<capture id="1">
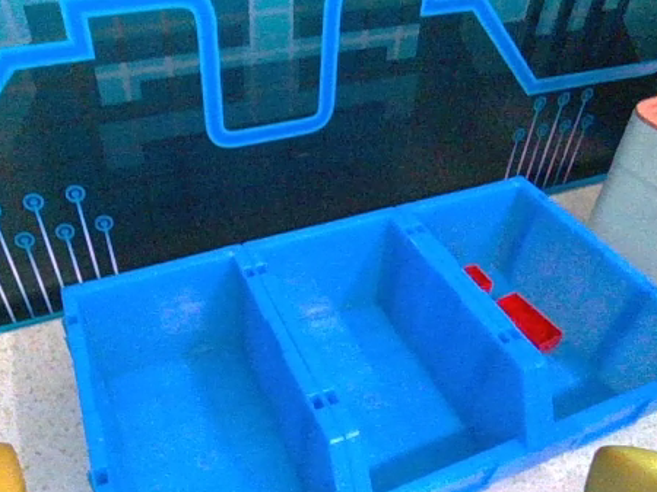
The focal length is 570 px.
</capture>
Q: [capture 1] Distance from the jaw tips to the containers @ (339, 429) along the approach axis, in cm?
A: Roughly 20.9 cm.
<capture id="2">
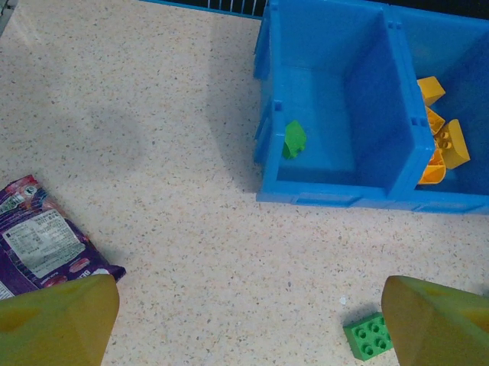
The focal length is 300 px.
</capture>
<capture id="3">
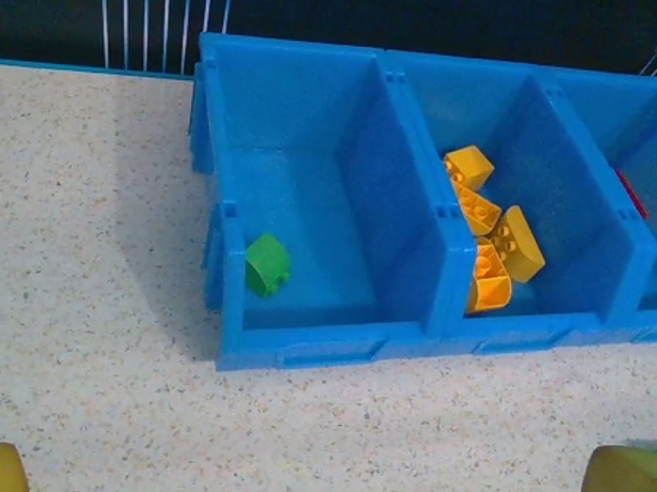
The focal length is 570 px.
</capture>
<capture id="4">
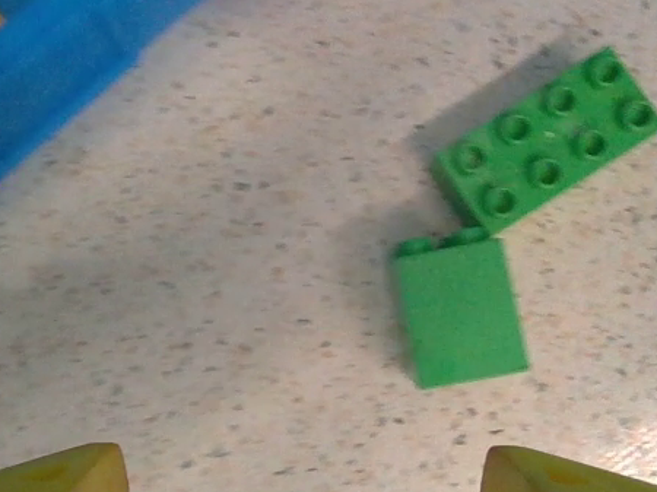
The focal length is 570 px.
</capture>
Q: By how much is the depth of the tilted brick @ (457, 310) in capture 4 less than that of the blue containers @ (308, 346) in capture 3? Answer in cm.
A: 21.1 cm.
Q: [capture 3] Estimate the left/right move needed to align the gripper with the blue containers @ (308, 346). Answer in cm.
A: Right: 0.4 cm.
